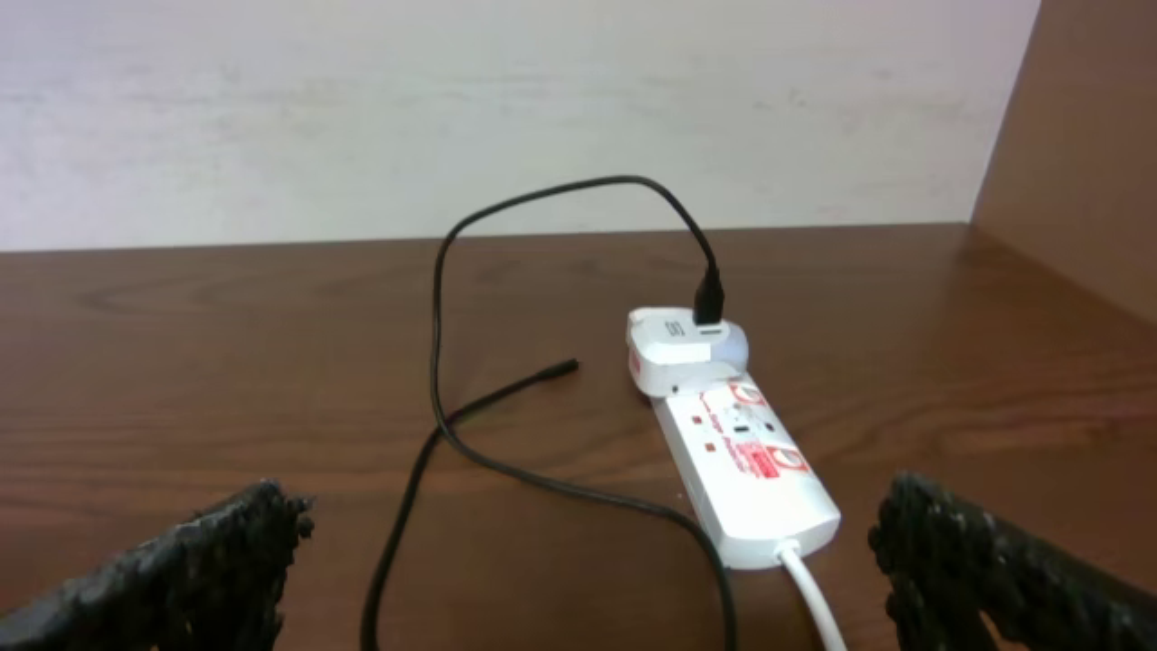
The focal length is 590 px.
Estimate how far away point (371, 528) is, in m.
0.295
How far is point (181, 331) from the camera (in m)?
0.451
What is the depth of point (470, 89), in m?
0.517
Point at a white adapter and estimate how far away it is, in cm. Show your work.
Position in the image: (684, 355)
Opposite edges: (630, 352), (747, 352)
Apparent span = 747 - 630 = 117 px
True span ~ 7.1 cm
Distance from the camera = focal length * true span / apparent span = 590 * 7.1 / 117 = 35.8 cm
